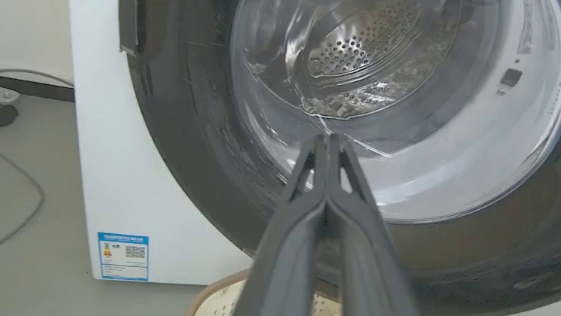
Prompt: How far does the camera sit from the surface at (530, 25)? Give it in cm. Just the number.
Response: 38.5

Prompt: How far does the camera sit from the surface at (147, 80)? Give it in cm. Just the number.
Response: 38.8

Prompt: How far does the camera sit from the surface at (114, 171)? Give it in cm. Just the number.
Response: 50.1

Prompt: How far does the camera sit from the surface at (5, 22)? Give it in cm. Just the number.
Response: 91.6

Prompt: How far does the camera sit from the surface at (139, 259)? Give it in cm. Just the number.
Response: 60.7

Prompt: How far does the camera sit from the surface at (114, 261)? Give it in cm. Just the number.
Response: 60.8

